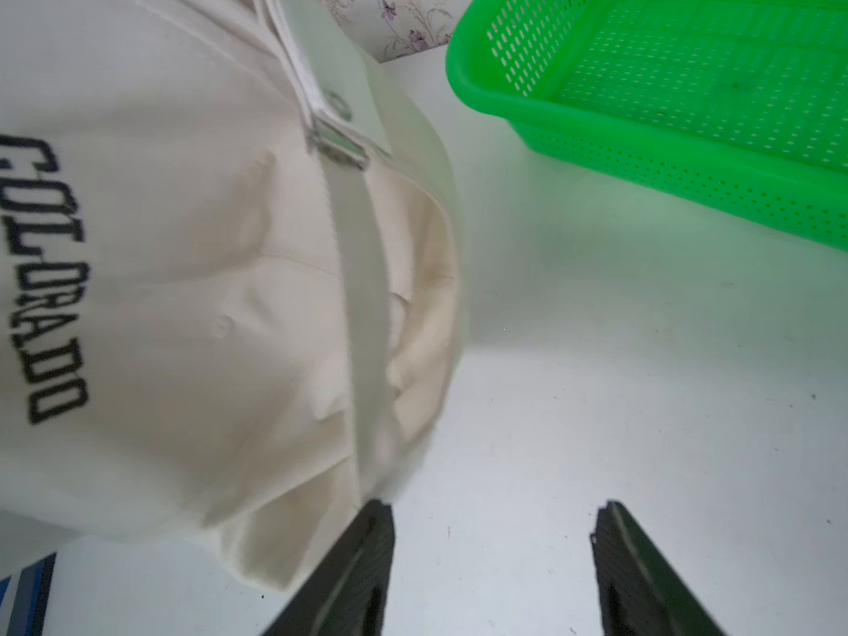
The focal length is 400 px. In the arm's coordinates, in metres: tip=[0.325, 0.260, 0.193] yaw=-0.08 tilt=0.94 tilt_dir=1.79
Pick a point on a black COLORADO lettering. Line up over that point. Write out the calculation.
Black COLORADO lettering: at (31, 272)
Spot straight below the gripper: (597, 501)
Error right in the image ~ -0.135 m
Error up in the image ~ 0.063 m
Image right, in the arm's axes = (cos(yaw), sin(yaw)) = (cos(-0.08), sin(-0.08)) = (0.997, -0.080)
Image up, in the arm's axes = (-sin(yaw), cos(yaw)) = (0.080, 0.997)
Move = error right * image right + error up * image up = -0.135 * (0.997, -0.080) + 0.063 * (0.080, 0.997) = (-0.130, 0.074) m
New position = tip + move = (0.325, 0.260) + (-0.130, 0.074) = (0.195, 0.334) m
Length of the move = sqrt((-0.130)**2 + 0.074**2) = 0.150 m
Lined up before the move (within 0.02 m)? 0.150 >= 0.02, so no
